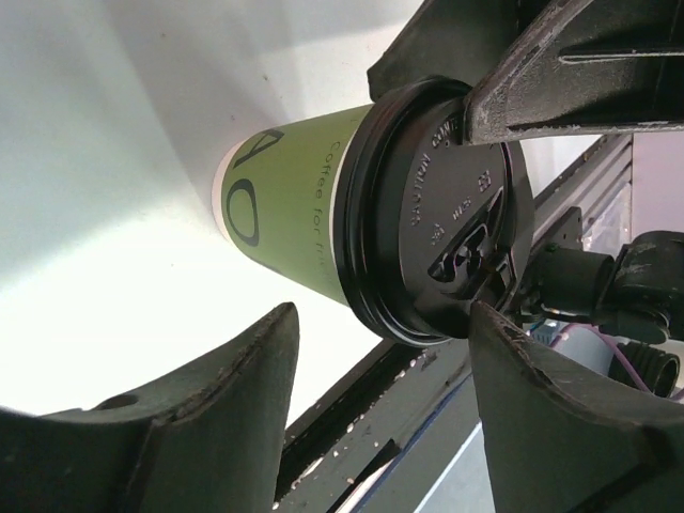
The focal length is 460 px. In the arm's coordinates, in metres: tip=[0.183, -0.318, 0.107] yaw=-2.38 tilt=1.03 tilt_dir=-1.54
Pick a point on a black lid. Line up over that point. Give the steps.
Black lid: pixel (433, 227)
Spot straight below the gripper: (382, 313)
Error right in the image ≈ 0.001 m
Error up in the image ≈ 0.029 m
Image right, in the arm's axes = (cos(yaw), sin(yaw)) = (cos(-2.38), sin(-2.38)) = (-0.724, -0.690)
Image up, in the arm's axes = (-sin(yaw), cos(yaw)) = (0.690, -0.724)
Move = error right × image right + error up × image up = 0.001 × (-0.724, -0.690) + 0.029 × (0.690, -0.724) = (0.019, -0.022) m
New position = tip + move = (0.183, -0.318) + (0.019, -0.022) = (0.202, -0.340) m
Distance to move = √(0.019² + (-0.022)²) = 0.029 m
Lined up before moving (within 0.02 m)? 0.029 ≥ 0.02, so no
